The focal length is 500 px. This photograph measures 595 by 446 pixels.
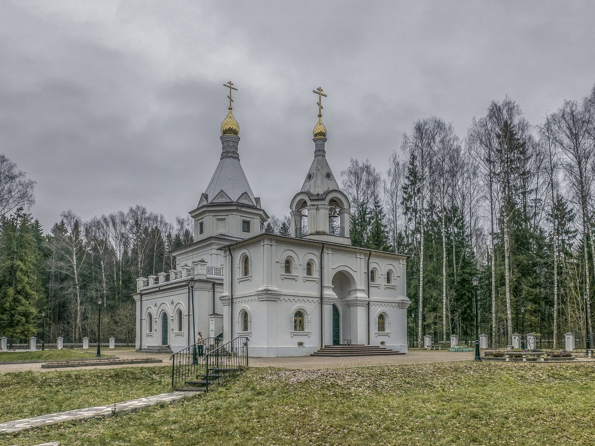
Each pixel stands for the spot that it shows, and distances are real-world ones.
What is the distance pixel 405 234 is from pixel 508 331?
14117mm

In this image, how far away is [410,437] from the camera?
32.3ft

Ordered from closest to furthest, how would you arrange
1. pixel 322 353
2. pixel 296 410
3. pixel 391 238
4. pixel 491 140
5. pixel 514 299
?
pixel 296 410, pixel 322 353, pixel 491 140, pixel 514 299, pixel 391 238

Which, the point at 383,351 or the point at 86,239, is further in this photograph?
the point at 86,239

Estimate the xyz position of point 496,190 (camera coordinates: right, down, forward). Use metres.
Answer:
(12.02, -1.95, 30.13)

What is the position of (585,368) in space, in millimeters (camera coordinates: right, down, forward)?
(9887, 5007, 17074)

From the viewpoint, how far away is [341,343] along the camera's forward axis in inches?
1087

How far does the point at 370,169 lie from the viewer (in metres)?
46.0

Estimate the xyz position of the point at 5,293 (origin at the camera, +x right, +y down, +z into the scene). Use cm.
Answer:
(-2231, 537, 3797)

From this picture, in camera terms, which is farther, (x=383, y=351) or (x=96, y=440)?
(x=383, y=351)

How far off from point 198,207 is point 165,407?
24.4 m

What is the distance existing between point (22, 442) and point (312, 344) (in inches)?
674

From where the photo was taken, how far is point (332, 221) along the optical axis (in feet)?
96.4

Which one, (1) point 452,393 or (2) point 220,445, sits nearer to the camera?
(2) point 220,445

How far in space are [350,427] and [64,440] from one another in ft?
18.2

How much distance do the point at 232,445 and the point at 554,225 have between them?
2722cm

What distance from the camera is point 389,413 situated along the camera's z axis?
11326 mm

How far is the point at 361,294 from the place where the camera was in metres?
27.3

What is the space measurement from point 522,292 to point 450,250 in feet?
22.1

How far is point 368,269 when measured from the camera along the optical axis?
28136 mm

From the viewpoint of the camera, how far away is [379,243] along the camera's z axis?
42332 mm

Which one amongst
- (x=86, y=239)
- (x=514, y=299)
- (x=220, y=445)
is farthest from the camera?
(x=86, y=239)

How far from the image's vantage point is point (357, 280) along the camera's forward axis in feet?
90.3
